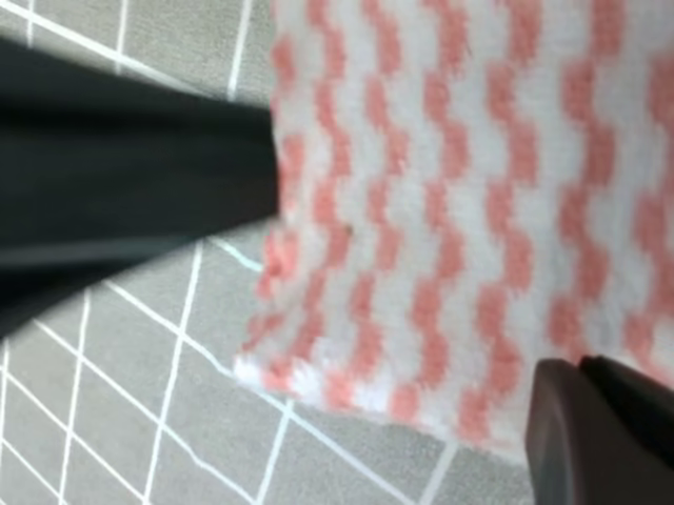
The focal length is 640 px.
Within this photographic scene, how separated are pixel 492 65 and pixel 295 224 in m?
0.066

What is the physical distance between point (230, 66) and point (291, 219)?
0.044 meters

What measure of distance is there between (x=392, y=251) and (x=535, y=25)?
58mm

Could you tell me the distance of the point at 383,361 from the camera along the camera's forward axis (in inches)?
6.10

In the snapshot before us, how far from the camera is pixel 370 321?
0.517 feet

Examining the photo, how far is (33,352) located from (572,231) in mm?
226

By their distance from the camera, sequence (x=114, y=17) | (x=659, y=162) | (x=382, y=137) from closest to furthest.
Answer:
(x=659, y=162), (x=382, y=137), (x=114, y=17)

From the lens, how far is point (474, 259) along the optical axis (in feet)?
0.470

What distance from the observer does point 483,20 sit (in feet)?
0.432

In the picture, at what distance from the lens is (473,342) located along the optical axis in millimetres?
145

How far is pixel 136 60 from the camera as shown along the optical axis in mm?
194

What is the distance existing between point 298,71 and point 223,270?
0.065m

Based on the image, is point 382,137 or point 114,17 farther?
point 114,17

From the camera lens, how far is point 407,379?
15.2 cm

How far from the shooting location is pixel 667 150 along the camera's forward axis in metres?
0.119

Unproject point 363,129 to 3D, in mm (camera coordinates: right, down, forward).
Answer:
(9, -34, 154)

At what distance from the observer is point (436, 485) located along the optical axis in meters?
0.166

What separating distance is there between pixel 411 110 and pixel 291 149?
35 millimetres

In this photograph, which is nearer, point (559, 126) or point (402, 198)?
point (559, 126)

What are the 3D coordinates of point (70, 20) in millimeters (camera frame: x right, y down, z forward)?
(-82, -80, 207)

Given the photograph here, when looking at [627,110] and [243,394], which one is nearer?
[627,110]

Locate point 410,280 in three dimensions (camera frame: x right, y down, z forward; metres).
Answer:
(0.020, 0.002, 0.153)

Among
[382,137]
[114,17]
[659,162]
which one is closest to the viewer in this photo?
[659,162]
